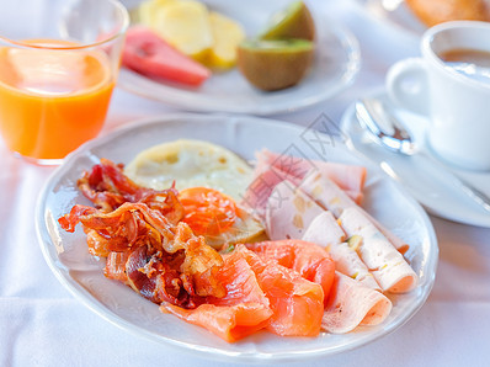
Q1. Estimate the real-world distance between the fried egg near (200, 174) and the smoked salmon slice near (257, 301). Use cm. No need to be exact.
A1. 13

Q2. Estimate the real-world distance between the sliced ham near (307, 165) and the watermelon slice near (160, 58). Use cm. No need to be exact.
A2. 16

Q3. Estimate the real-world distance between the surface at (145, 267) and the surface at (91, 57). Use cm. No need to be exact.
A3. 16

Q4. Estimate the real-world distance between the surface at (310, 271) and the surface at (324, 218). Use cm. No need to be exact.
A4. 4

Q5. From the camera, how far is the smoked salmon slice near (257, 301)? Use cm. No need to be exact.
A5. 50

